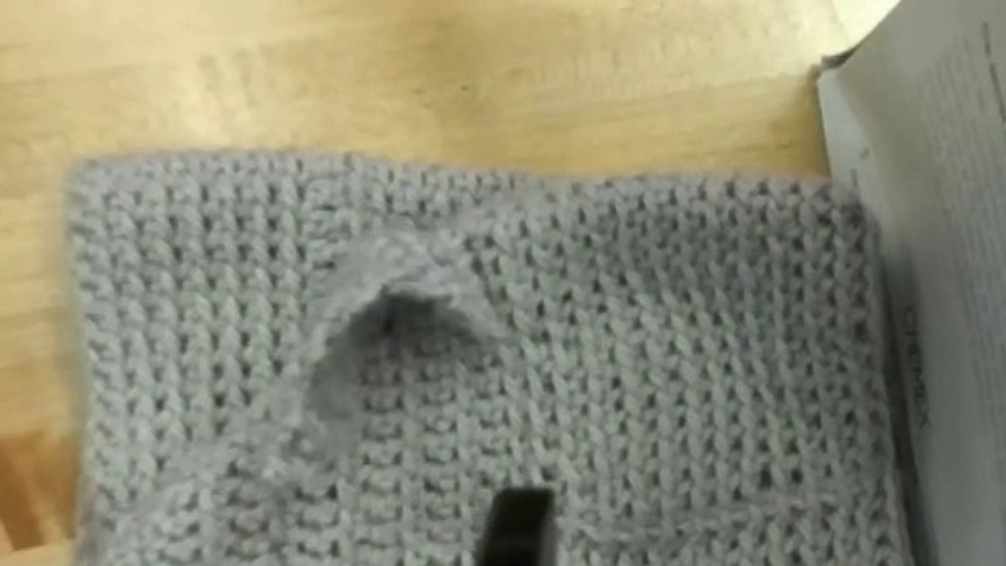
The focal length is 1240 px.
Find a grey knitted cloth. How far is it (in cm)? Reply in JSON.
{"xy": [603, 434], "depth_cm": 27.6}
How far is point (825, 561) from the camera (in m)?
0.280
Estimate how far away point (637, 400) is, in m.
0.276
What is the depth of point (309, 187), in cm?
27.7
